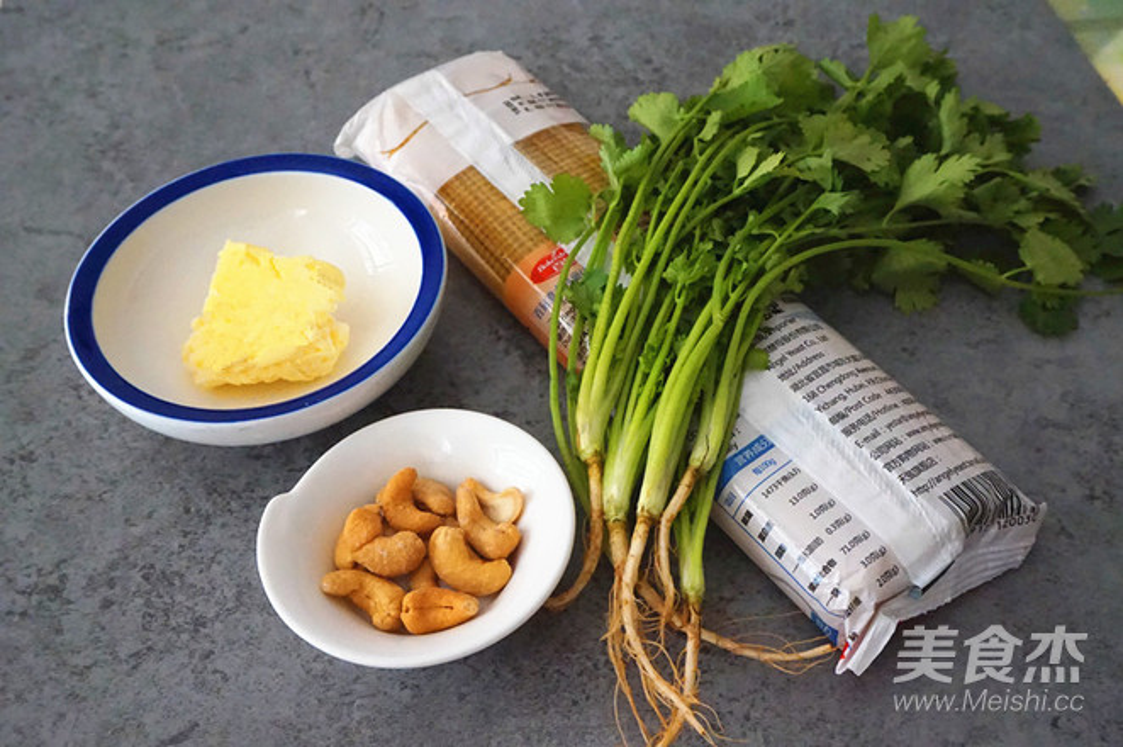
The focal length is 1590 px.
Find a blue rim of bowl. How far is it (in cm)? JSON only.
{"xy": [226, 174], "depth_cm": 60.8}
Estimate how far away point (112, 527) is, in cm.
54.7
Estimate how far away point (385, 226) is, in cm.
60.1
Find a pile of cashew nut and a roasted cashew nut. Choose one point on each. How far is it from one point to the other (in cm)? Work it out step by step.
Pile of cashew nut: pixel (426, 552), depth ≈ 50.7 cm
Roasted cashew nut: pixel (368, 596), depth ≈ 49.5 cm
Offset in the image plane ≈ 2.1 cm
Depth offset = 50.7 - 49.5 = 1.2 cm
Distance = √(offset in the image plane² + depth offset²) = √(2.1² + 1.2²) = 2.4 cm
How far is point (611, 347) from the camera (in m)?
0.540
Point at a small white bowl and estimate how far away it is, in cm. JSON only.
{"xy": [275, 218], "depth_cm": 61.5}
